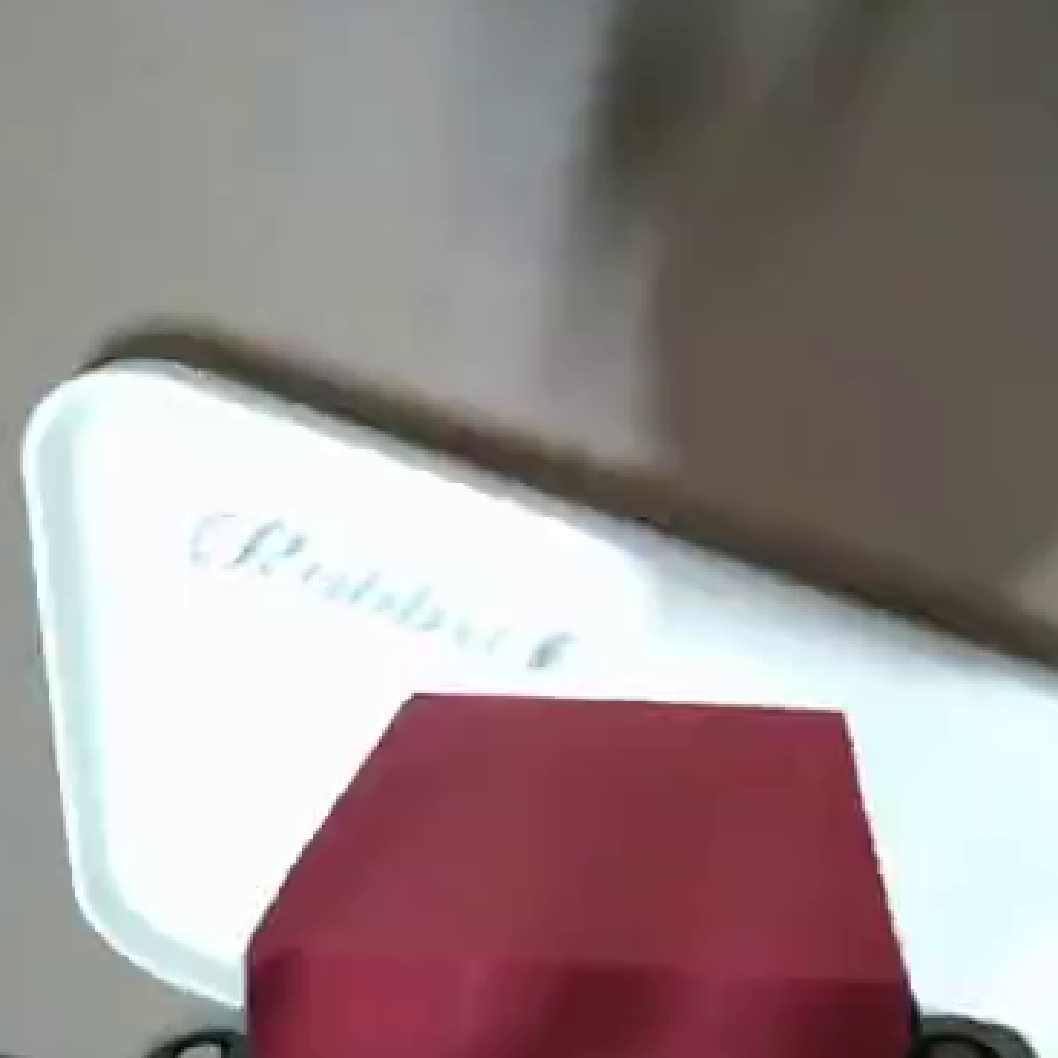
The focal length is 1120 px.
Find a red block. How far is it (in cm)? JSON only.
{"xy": [576, 981], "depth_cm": 10.6}
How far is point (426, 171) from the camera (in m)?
0.18
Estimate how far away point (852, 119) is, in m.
0.16
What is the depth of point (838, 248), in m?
0.17
